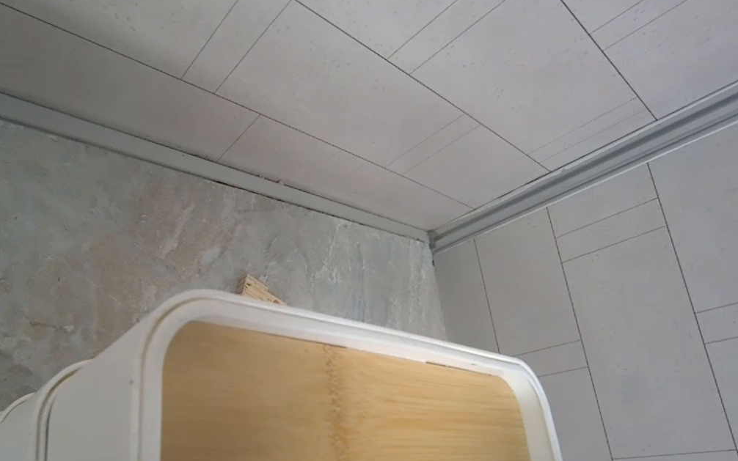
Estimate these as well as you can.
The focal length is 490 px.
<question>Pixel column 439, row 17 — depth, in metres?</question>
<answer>0.482 m</answer>
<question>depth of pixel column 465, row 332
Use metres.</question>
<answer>0.859 m</answer>
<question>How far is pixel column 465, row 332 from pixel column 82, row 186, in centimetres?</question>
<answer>64.0 cm</answer>
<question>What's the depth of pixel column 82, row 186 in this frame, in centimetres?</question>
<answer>41.8 cm</answer>
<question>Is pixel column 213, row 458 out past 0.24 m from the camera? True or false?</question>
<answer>False</answer>
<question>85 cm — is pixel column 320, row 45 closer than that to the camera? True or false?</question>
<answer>True</answer>
